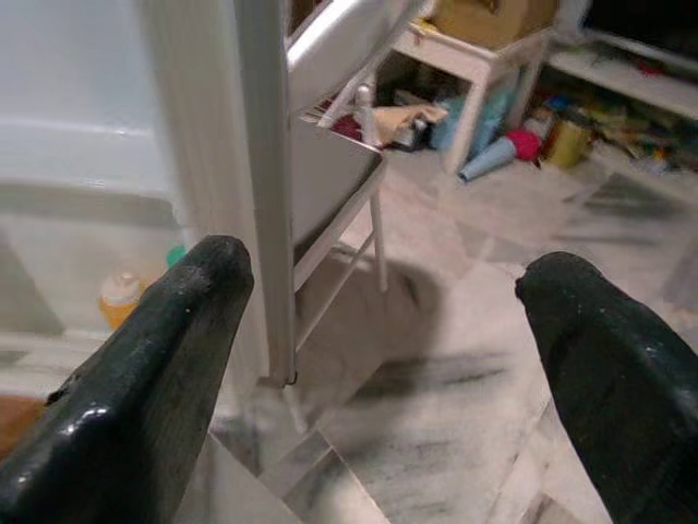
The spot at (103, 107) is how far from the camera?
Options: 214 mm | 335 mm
335 mm
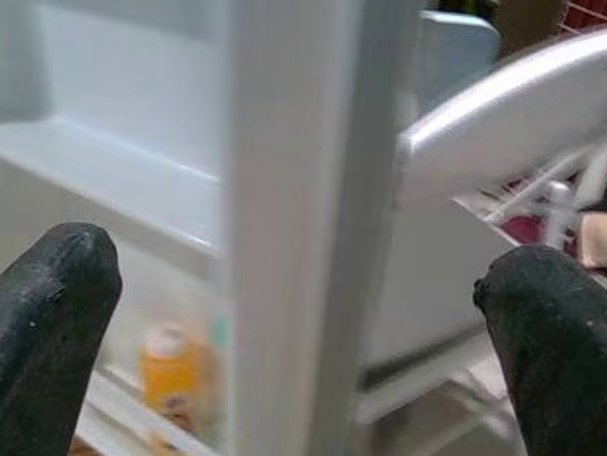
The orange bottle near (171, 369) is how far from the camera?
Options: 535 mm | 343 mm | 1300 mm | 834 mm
535 mm
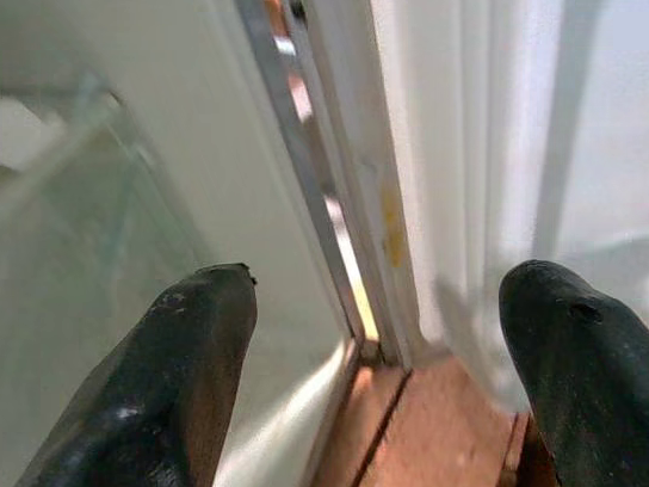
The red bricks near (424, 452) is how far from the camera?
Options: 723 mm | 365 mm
365 mm
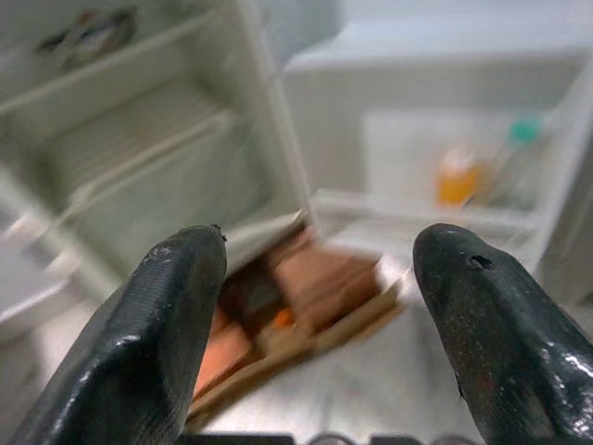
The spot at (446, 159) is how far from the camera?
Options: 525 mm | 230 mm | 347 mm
525 mm
